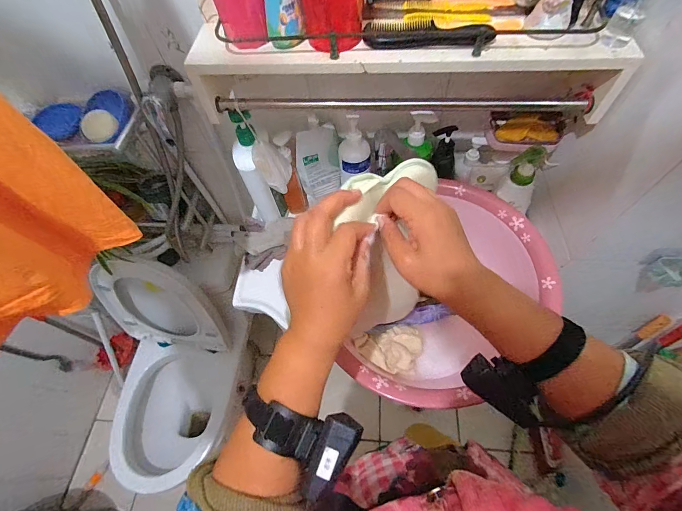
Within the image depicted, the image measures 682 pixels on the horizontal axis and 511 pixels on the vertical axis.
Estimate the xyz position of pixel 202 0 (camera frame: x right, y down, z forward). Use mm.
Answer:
(-206, -381, 497)

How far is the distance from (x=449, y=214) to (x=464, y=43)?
288 mm

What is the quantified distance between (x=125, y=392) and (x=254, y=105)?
1056mm

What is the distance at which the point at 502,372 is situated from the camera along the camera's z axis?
0.324m

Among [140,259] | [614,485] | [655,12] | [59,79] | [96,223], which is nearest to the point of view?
[614,485]

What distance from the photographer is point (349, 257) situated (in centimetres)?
29.3

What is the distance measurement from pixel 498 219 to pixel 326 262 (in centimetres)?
42.3

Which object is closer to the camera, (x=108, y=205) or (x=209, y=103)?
(x=108, y=205)

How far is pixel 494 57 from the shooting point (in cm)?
44.8

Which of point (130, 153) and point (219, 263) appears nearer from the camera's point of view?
point (130, 153)

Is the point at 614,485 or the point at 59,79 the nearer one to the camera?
the point at 614,485

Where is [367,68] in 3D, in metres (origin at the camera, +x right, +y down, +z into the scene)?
(0.037, -0.258, 0.458)

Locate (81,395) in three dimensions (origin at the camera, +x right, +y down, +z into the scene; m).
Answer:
(-1.116, 0.602, 1.434)

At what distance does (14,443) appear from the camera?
47.94 inches

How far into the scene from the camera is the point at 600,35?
1.442 feet

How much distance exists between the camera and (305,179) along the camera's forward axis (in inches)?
28.74

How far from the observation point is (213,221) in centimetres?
97.0

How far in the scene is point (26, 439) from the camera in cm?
125.4

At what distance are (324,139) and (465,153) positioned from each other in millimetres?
287

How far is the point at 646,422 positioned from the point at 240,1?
612 millimetres

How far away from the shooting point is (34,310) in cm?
30.1

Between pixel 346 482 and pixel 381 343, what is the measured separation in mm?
213

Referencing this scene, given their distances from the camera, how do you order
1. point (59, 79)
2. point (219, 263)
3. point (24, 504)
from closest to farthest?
point (59, 79) → point (219, 263) → point (24, 504)
